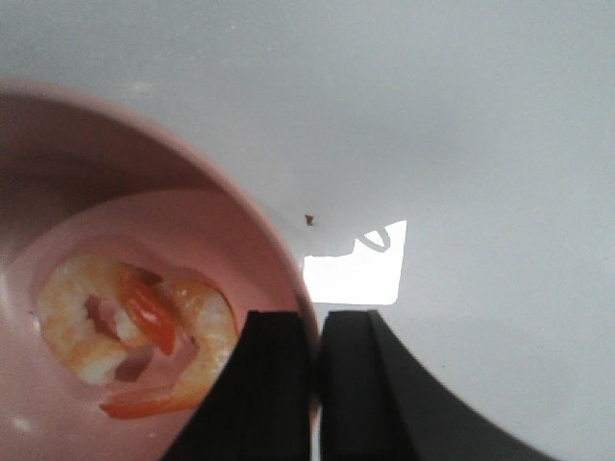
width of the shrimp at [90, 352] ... 1.5 inches
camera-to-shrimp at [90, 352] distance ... 6.2 inches
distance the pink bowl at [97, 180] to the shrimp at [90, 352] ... 2.2 inches
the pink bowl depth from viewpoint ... 5.9 inches
